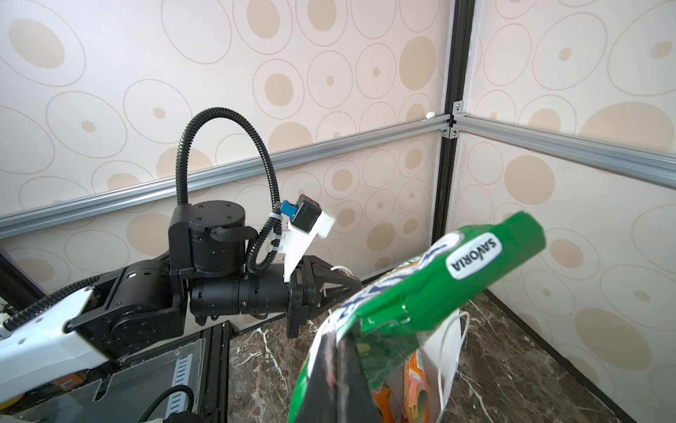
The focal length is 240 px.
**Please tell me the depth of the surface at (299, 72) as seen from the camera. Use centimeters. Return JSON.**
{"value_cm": 48.9}

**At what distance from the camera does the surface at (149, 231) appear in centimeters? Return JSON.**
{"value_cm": 52.1}

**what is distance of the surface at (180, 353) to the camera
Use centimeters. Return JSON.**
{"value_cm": 63.5}

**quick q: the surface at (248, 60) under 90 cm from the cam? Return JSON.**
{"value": true}

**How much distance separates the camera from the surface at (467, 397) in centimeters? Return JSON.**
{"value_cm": 48.4}

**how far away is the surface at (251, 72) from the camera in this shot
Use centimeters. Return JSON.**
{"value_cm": 46.0}

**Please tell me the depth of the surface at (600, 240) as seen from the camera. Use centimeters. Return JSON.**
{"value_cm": 42.8}

